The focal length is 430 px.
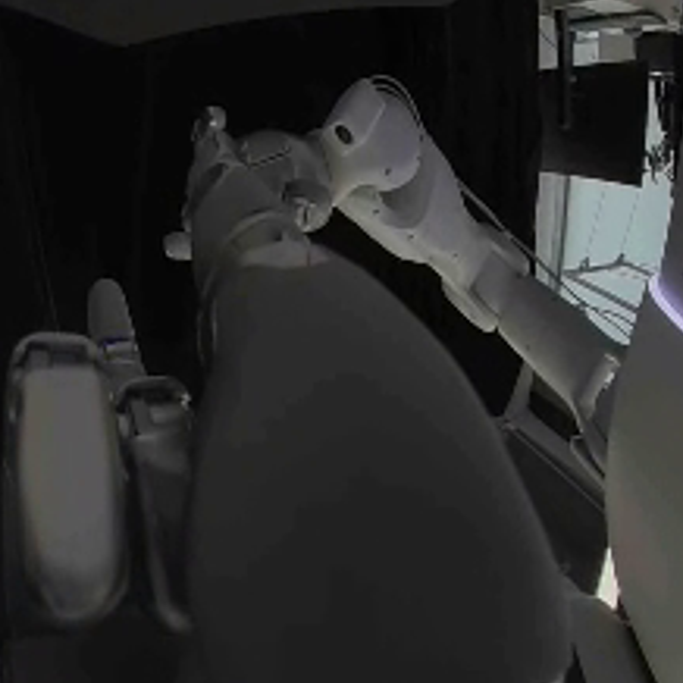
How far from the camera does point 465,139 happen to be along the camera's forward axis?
1.364m

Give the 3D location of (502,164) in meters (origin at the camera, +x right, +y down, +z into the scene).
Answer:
(0.587, -0.484, 1.427)

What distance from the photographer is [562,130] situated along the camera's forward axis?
1396 millimetres

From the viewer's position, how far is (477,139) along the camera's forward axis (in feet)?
4.520

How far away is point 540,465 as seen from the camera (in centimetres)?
280.6

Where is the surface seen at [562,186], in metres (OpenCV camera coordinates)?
(1.598, -0.841, 2.794)

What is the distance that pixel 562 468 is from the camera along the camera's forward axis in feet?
8.880

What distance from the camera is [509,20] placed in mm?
1286

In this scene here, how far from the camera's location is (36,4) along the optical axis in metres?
0.333

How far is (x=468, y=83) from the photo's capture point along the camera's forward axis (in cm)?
131.5

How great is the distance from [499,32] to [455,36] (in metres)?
0.181

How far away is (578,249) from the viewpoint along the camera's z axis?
2.816 m

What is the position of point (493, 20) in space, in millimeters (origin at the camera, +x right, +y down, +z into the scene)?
(567, -851, 1277)
